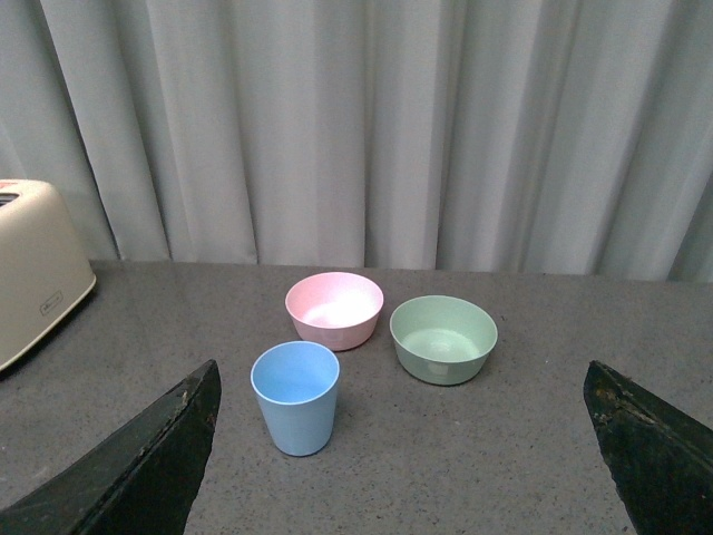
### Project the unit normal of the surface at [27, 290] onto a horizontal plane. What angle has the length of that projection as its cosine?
1°

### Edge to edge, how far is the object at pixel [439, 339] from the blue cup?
3.4 inches

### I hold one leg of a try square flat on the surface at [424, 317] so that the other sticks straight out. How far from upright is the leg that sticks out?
69°

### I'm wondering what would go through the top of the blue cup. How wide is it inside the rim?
2.8 inches

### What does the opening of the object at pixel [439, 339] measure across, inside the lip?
4.4 inches

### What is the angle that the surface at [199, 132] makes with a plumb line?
6°

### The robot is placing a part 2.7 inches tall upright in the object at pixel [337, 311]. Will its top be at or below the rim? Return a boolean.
False

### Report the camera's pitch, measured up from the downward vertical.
60°

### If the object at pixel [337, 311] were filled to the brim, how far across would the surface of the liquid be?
4.5 inches

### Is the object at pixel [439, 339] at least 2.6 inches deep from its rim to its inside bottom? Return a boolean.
False

